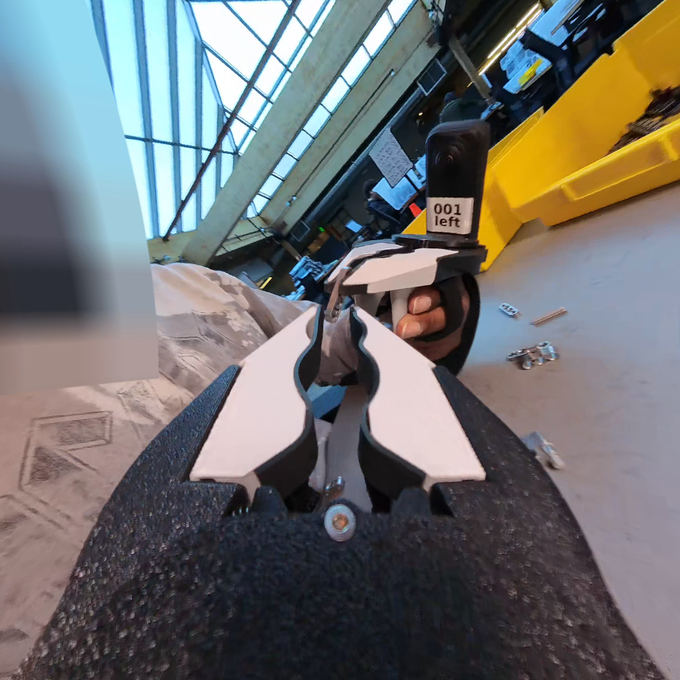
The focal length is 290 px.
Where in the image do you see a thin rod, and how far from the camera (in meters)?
(550, 316), 0.232 meters

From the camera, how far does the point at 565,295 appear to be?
241 millimetres

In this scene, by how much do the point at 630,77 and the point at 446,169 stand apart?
41.0cm

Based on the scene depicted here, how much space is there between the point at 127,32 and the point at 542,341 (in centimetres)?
605.2

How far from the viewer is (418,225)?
23.31 inches

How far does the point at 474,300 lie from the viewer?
0.832 feet

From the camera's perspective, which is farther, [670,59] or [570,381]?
[670,59]

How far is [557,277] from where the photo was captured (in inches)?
10.52

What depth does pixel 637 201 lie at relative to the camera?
0.864ft

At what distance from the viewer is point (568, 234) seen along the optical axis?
312 millimetres

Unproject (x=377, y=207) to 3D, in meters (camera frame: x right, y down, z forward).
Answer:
(0.408, -1.460, 3.141)

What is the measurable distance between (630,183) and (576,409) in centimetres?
24.1

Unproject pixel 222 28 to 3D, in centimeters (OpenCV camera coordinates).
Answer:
(-189.9, -505.3, 462.8)

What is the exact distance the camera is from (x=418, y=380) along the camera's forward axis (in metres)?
0.090

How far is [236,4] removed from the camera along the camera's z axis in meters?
4.503

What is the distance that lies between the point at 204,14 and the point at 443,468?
7.014 m

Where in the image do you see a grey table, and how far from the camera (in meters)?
(607, 386), 0.158 meters

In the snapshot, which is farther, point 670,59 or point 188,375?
point 670,59

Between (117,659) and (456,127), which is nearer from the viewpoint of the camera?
(117,659)
